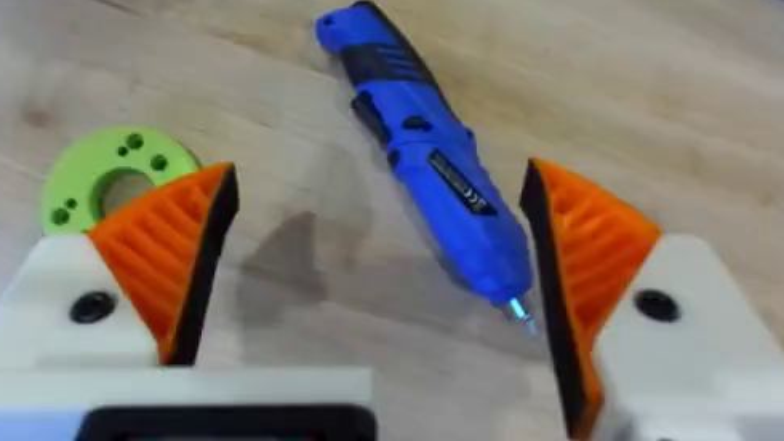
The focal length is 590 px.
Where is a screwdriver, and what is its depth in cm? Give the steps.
Position in the image: (434, 178)
Edge pixels: (346, 7), (528, 321)
Size in pixels = √((528 - 346)² + (321 - 7)²) = 363 px
Actual size ≈ 22.0 cm
Depth = focal length × actual size / size in pixels = 590 × 22.0 / 363 = 35.8 cm
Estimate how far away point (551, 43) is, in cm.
40.9
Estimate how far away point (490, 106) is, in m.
0.393
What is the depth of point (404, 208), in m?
0.371
